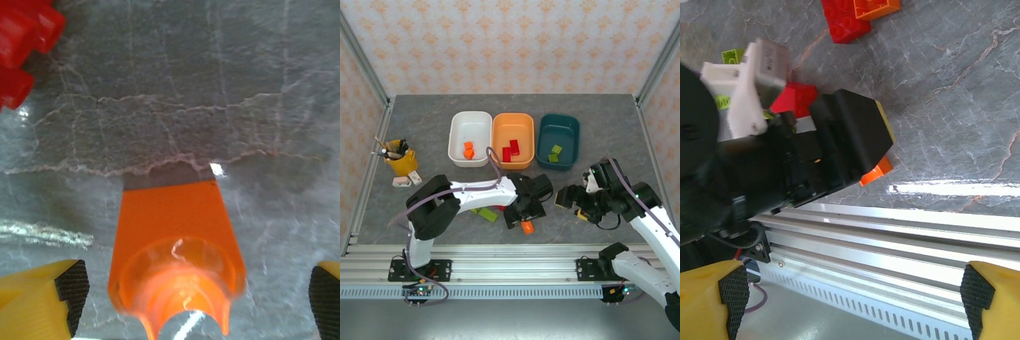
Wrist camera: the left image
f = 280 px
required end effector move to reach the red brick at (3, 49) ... 3.1 centimetres left, then 7.0 centimetres up, then 2.2 centimetres back.
